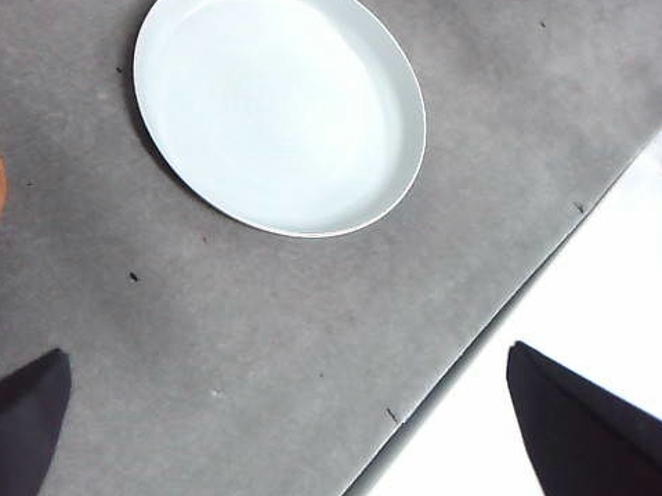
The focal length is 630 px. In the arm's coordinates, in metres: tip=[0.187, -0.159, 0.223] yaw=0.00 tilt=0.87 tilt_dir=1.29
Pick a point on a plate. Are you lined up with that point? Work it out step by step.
Plate: pixel (277, 98)
Going straight down, the gripper lands at: (162, 461)
Offset right in the picture ≈ 0.051 m
Offset up in the picture ≈ 0.211 m
Picture right, in the arm's axes = (cos(yaw), sin(yaw)) = (cos(0.00), sin(0.00)) = (1.000, 0.000)
Picture up, in the arm's axes = (-sin(yaw), cos(yaw)) = (0.000, 1.000)
Move = offset right * picture right + offset up * picture up = 0.051 * (1.000, 0.000) + 0.211 * (0.000, 1.000) = (0.051, 0.211) m
Goal = tip + move = (0.187, -0.159) + (0.051, 0.211) = (0.238, 0.052) m
Length of the move = sqrt(0.051^2 + 0.211^2) = 0.217 m
Lined up (within 0.02 m)? 0.217 >= 0.02, so no
